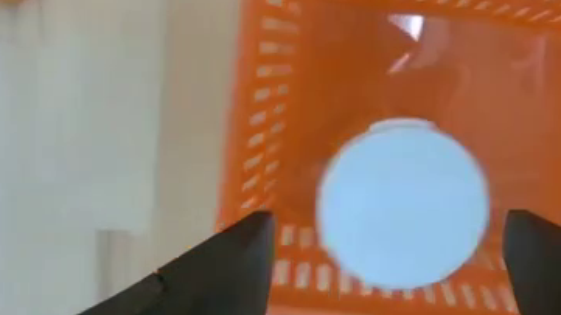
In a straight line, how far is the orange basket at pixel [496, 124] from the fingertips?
10.4 centimetres.

